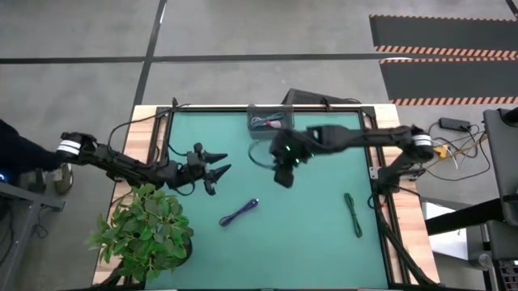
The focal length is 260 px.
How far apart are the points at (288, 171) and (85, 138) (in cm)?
60.1
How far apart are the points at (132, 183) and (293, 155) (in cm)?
57.0
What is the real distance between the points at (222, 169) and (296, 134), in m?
0.300
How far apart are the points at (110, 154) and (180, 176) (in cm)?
21.1
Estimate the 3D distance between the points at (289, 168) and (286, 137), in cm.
14.0
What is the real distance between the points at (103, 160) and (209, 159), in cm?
31.1
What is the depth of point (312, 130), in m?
0.702
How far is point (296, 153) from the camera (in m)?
0.756
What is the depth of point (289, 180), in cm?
76.6
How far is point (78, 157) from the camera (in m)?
0.725
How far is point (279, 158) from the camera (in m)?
0.763
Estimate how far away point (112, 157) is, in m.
0.748
